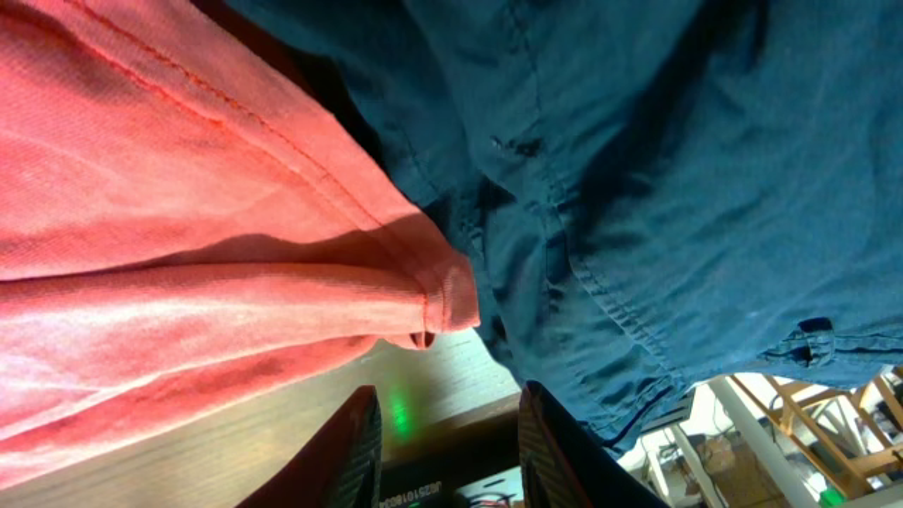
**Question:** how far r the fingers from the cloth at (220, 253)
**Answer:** 9.2 cm

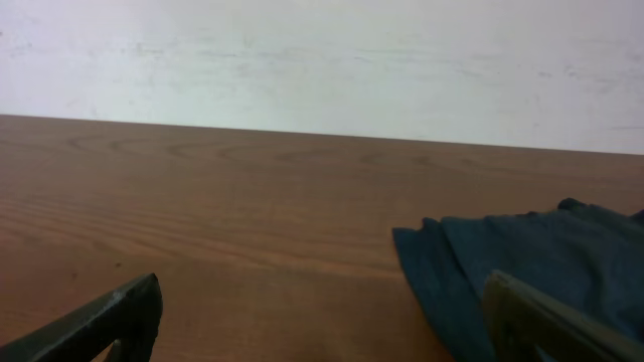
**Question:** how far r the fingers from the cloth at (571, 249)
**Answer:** 35.0 cm

